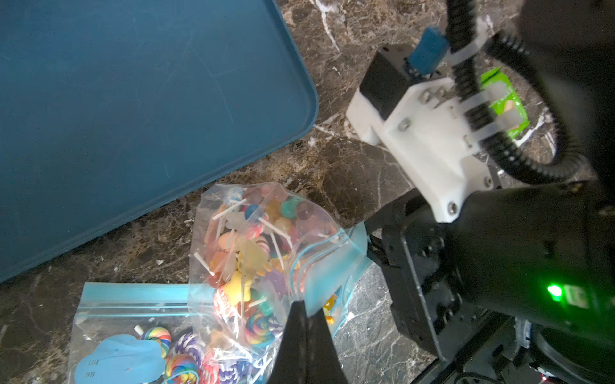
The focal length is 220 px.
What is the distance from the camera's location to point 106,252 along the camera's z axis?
0.176 metres

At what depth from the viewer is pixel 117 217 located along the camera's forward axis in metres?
0.175

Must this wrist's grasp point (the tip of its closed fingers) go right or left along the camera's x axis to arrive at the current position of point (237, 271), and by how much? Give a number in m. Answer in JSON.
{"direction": "left", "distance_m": 0.050}

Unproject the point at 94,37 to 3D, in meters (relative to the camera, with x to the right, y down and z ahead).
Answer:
(-0.178, -0.123, 0.182)

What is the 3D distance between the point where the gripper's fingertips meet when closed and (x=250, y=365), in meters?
0.122

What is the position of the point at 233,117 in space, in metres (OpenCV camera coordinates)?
(-0.065, -0.064, 0.198)

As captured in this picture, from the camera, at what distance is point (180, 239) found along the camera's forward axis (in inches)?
7.36

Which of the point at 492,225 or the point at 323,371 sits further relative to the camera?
the point at 492,225

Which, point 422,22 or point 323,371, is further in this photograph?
point 422,22

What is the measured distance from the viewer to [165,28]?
0.194 meters

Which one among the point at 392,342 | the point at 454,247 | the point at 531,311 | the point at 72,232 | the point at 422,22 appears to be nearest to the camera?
the point at 531,311

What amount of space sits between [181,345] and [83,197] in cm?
13.7

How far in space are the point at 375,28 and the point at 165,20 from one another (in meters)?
0.211

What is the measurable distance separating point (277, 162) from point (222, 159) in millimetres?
50

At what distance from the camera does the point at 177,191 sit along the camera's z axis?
185 mm

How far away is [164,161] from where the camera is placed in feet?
0.605

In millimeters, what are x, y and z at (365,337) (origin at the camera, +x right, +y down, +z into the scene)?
(60, 133, 209)

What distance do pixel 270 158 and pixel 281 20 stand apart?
0.410ft

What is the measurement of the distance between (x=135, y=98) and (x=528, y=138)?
1.399 ft

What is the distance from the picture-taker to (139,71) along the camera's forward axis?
18.6cm

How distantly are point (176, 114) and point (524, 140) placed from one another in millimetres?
388

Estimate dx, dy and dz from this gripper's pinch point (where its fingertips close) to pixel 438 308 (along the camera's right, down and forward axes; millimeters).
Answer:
(65, 2, 9)

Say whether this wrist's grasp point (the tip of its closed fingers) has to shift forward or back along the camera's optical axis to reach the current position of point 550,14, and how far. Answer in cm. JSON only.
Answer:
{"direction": "back", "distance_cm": 5.1}

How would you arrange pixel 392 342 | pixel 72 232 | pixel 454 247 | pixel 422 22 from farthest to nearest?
1. pixel 422 22
2. pixel 392 342
3. pixel 72 232
4. pixel 454 247

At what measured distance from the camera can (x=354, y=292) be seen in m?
0.210

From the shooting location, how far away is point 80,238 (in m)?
0.168

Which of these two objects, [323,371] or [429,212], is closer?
[323,371]
